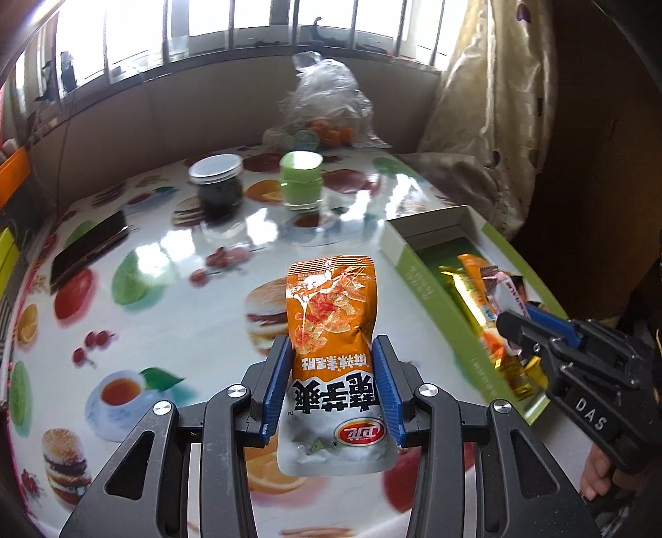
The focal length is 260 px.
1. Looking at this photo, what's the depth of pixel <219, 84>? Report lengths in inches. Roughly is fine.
Depth: 15 inches.
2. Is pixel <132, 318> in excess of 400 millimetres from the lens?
no
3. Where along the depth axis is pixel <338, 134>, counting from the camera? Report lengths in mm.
I'd estimate 445 millimetres.
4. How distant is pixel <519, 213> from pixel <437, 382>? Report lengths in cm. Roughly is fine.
It comes to 60 centimetres.
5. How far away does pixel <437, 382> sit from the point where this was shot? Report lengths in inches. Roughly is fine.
The camera is 7 inches from pixel <437, 382>.
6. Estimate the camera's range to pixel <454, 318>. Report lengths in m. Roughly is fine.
0.20 metres or so.
